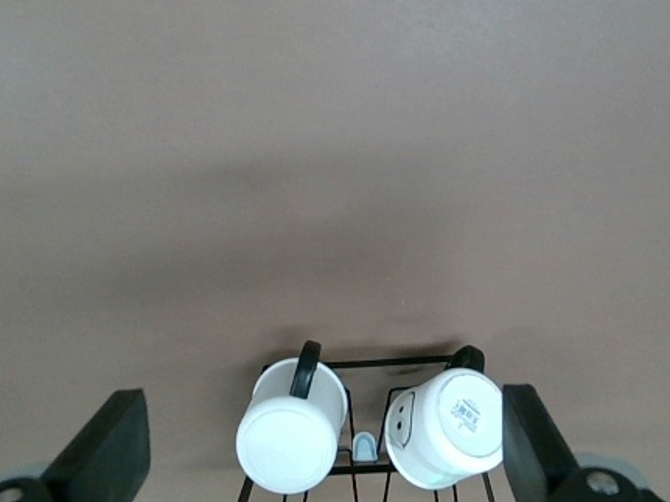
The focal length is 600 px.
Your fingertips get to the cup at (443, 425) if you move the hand 7.9 cm right, 18.8 cm down and 32.2 cm forward.
